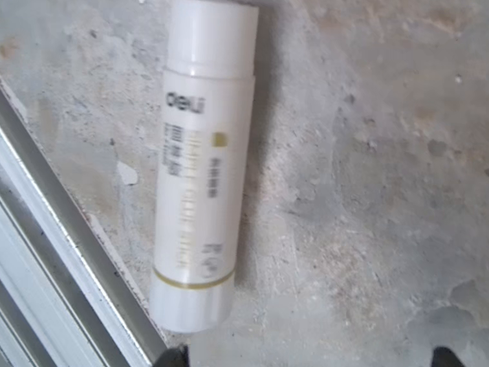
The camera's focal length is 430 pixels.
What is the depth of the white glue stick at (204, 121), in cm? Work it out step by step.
Actual size: about 9.8 cm
Edges: (184, 332), (216, 0)
Size in the image = sqrt((216 - 184)^2 + (332 - 0)^2) = 334 px
Distance = focal length * actual size / size in the image = 430 * 9.8 / 334 = 12.6 cm
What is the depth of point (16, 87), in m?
0.15
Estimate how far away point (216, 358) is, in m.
0.16
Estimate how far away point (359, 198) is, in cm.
13.4
